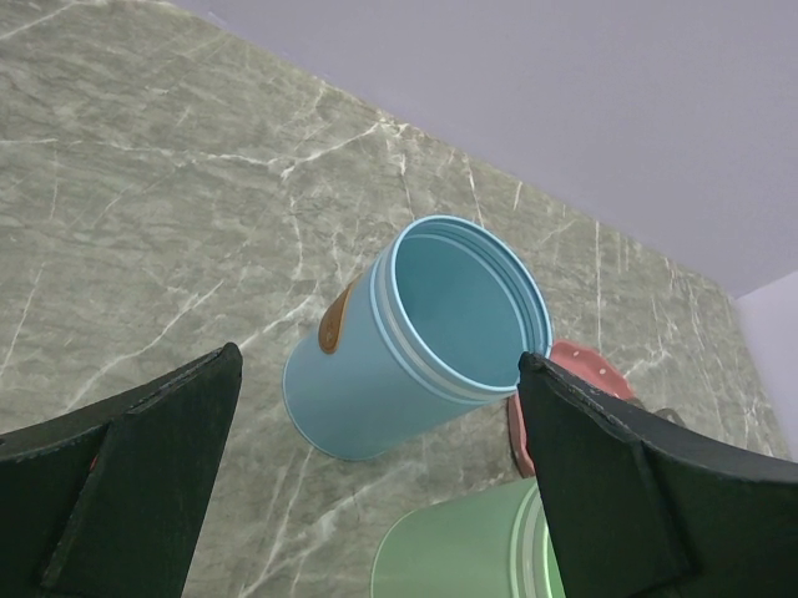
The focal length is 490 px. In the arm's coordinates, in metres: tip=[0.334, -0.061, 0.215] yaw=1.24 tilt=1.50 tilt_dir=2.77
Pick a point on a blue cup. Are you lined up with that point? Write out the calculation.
Blue cup: at (419, 345)
Going straight down, the gripper lands at: (213, 492)
Error right in the image ≈ 0.048 m
Error up in the image ≈ 0.043 m
Image right, in the arm's axes = (cos(yaw), sin(yaw)) = (cos(1.24), sin(1.24)) = (0.325, 0.946)
Image up, in the arm's axes = (-sin(yaw), cos(yaw)) = (-0.946, 0.325)
Move = error right × image right + error up × image up = 0.048 × (0.325, 0.946) + 0.043 × (-0.946, 0.325) = (-0.025, 0.059) m
New position = tip + move = (0.334, -0.061) + (-0.025, 0.059) = (0.309, -0.002) m
Distance to move = √((-0.025)² + 0.059²) = 0.064 m
Lined up (within 0.02 m)? 0.064 ≥ 0.02, so no
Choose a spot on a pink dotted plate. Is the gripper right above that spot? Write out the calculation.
Pink dotted plate: at (580, 360)
Going straight down, the gripper lands at: (213, 492)
Error right in the image ≈ 0.336 m
Error up in the image ≈ 0.173 m
Image right, in the arm's axes = (cos(yaw), sin(yaw)) = (cos(1.24), sin(1.24)) = (0.325, 0.946)
Image up, in the arm's axes = (-sin(yaw), cos(yaw)) = (-0.946, 0.325)
Move = error right × image right + error up × image up = 0.336 × (0.325, 0.946) + 0.173 × (-0.946, 0.325) = (-0.054, 0.374) m
New position = tip + move = (0.334, -0.061) + (-0.054, 0.374) = (0.280, 0.313) m
Distance to move = √((-0.054)² + 0.374²) = 0.378 m
Lined up (within 0.02 m)? 0.378 ≥ 0.02, so no
